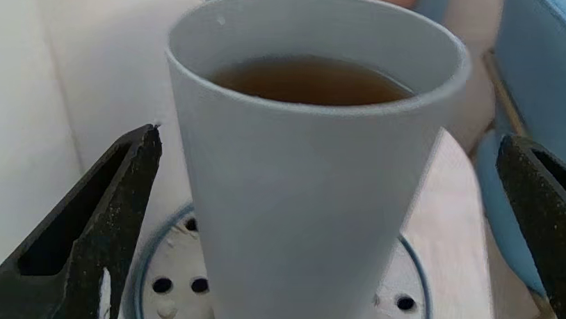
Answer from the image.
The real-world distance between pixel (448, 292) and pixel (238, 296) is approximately 196 millimetres.
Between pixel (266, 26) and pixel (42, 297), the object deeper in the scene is pixel (266, 26).
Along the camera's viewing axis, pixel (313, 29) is 157 millimetres out.
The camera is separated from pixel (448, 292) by 299 millimetres.
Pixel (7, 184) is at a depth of 145 millimetres.
